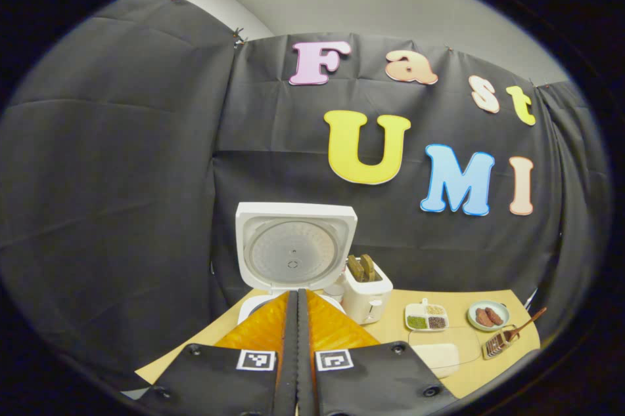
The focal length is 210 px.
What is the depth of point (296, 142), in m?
0.879
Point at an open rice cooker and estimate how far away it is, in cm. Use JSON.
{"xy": [294, 254], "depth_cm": 46.8}
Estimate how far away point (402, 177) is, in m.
0.786
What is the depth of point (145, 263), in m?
0.628
